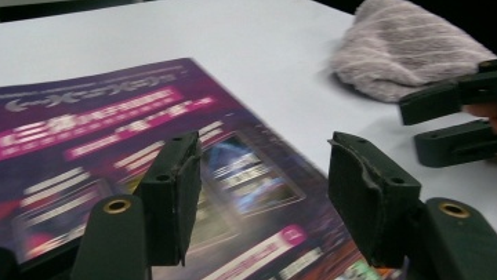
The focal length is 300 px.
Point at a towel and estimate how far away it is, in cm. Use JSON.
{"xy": [405, 51], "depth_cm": 29.4}
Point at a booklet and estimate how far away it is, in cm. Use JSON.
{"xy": [58, 141], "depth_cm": 19.5}
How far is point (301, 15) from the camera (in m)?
0.467
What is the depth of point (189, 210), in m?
0.090
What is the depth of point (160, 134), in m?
0.205
